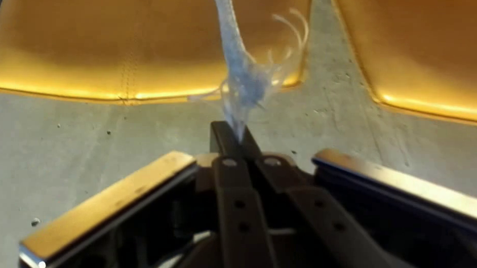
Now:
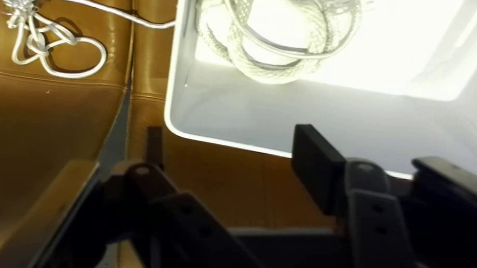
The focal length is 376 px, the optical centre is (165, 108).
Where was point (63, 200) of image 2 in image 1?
on the gripper
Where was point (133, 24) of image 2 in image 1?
out of view
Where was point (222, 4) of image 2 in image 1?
out of view
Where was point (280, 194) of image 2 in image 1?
out of view
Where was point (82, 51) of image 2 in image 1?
out of view
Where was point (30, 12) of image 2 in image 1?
out of view
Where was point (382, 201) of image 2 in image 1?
on the gripper
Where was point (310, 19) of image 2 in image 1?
out of view
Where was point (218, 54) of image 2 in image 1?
out of view
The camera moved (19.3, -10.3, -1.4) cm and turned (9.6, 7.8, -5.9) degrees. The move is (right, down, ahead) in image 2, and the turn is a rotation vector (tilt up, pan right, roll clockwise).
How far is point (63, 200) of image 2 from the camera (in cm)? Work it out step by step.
Match in image 1: it moves with the camera, so can't triangulate
Estimated depth ~ 10.3 cm
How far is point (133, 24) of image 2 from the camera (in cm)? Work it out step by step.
Match in image 1: out of view, so can't triangulate
Estimated depth ~ 50.7 cm
